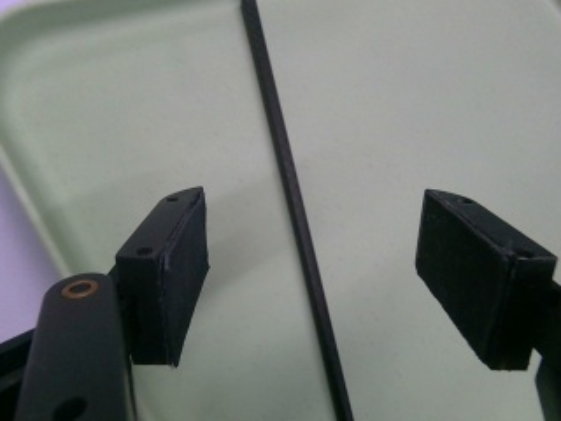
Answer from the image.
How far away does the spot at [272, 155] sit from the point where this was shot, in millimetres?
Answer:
151 millimetres
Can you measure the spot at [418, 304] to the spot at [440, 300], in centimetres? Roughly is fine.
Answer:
6 centimetres
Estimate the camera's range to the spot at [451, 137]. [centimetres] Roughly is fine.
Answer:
19 centimetres
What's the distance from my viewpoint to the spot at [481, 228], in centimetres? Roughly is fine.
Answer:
8 centimetres
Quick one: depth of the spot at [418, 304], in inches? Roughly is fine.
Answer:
6 inches
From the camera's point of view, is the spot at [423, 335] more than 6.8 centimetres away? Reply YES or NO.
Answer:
YES
